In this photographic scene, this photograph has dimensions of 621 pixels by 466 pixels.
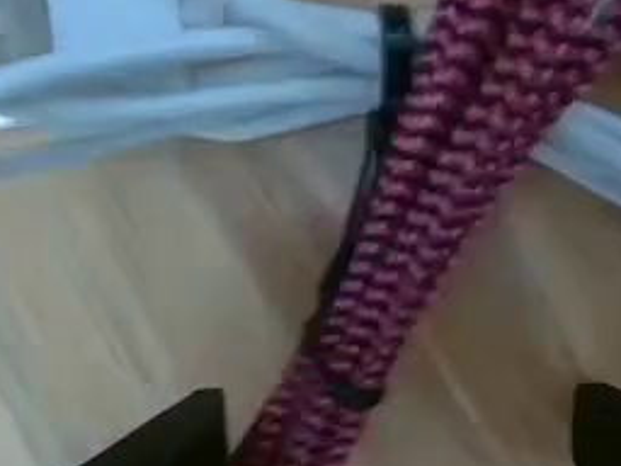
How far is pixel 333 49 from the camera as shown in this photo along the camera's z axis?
0.094m

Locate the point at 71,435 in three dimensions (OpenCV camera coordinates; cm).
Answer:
(-4.1, 3.5, 13.2)

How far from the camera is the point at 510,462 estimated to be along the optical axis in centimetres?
11.5

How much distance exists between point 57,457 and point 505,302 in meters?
0.080

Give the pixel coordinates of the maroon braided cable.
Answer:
(442, 158)

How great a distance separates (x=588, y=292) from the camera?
0.110 metres

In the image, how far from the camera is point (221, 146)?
11.9 centimetres

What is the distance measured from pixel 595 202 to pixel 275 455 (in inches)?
2.23

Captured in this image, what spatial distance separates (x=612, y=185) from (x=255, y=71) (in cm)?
4.7

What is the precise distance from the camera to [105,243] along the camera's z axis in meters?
0.126

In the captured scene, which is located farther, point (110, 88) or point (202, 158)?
point (202, 158)

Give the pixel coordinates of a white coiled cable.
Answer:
(129, 44)

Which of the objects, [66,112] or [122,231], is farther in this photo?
[122,231]

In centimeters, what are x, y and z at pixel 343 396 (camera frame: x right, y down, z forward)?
(0.4, 2.2, 10.5)

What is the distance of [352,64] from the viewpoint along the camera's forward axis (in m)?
0.095

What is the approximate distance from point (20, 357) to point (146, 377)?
0.023 metres

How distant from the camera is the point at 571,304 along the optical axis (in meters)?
0.110

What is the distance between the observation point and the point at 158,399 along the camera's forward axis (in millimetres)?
127
